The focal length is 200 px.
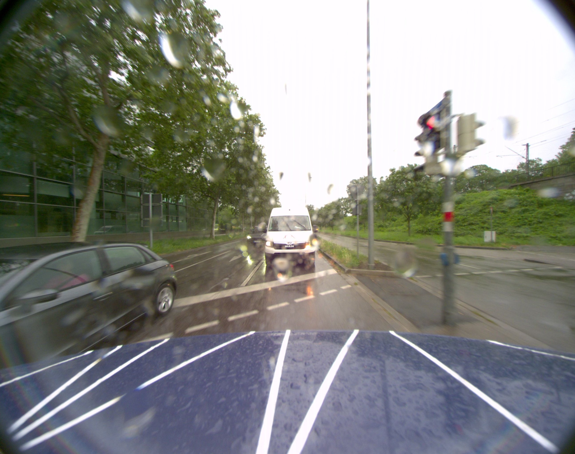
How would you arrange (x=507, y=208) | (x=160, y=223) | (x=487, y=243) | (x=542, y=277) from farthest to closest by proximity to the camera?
(x=507, y=208), (x=487, y=243), (x=160, y=223), (x=542, y=277)

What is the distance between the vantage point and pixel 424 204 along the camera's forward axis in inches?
976

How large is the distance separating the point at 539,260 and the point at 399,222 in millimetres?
27397

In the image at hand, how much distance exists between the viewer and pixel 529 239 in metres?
16.4

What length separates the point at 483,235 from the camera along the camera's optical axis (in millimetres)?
18930

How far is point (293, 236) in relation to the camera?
310 inches

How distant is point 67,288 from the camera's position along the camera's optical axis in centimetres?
246

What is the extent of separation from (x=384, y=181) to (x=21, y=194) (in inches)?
1638

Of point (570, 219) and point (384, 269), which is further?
point (570, 219)

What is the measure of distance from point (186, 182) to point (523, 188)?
121 ft

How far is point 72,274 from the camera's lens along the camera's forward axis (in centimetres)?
249

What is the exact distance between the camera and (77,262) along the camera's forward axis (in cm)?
241

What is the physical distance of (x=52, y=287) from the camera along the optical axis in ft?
7.59

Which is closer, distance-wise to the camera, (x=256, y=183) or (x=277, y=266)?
(x=277, y=266)

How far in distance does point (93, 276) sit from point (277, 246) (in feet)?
17.2

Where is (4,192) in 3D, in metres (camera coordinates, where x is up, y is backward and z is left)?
(3.26, -18.02, 25.31)

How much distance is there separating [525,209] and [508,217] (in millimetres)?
1545

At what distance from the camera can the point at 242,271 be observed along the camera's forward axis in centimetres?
797

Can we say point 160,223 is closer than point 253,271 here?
No

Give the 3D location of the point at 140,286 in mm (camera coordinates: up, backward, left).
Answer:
(-871, -3056, 2241)

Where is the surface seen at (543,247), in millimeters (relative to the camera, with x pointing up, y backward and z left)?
(-1340, -14524, -18326)

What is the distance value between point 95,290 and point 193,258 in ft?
32.6

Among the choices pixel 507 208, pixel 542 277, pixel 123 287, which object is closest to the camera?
pixel 123 287
